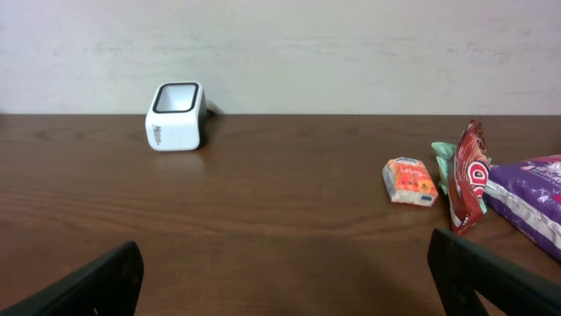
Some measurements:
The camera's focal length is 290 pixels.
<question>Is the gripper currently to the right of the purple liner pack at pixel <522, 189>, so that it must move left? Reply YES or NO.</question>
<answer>NO.</answer>
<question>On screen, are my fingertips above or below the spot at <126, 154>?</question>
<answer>Below.</answer>
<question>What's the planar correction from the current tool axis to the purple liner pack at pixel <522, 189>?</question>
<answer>Right: 264 millimeters / down: 87 millimeters.</answer>
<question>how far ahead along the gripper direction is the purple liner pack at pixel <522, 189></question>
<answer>Roughly 193 millimeters.</answer>
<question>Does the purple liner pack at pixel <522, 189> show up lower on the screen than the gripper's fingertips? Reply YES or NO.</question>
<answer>NO.</answer>
